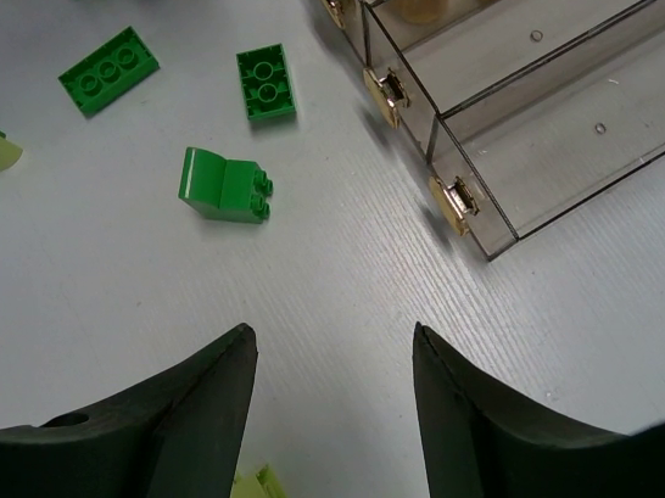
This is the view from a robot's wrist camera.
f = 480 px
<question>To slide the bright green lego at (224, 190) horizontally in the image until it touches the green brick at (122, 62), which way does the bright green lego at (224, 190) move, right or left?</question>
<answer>left</answer>
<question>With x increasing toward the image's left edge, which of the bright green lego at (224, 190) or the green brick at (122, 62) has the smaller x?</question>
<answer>the bright green lego</answer>
